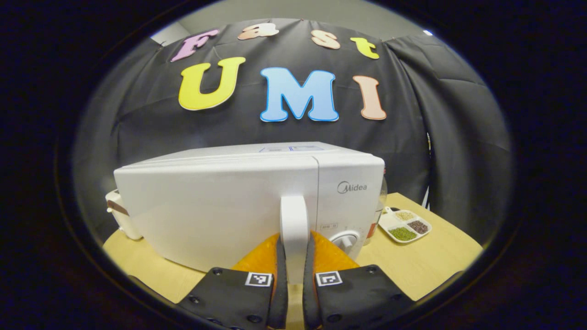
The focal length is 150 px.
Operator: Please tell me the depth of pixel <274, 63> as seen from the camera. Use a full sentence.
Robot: From the viewpoint of this photo, pixel <274, 63> is 55.6 centimetres away.
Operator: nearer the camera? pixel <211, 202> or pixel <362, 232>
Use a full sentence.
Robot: Checking pixel <211, 202> against pixel <362, 232>, the one with less depth is pixel <211, 202>.
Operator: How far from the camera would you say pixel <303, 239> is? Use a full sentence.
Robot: From where the picture was taken, pixel <303, 239> is about 11.5 centimetres away.
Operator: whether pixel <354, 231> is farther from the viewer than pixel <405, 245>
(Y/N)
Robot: N
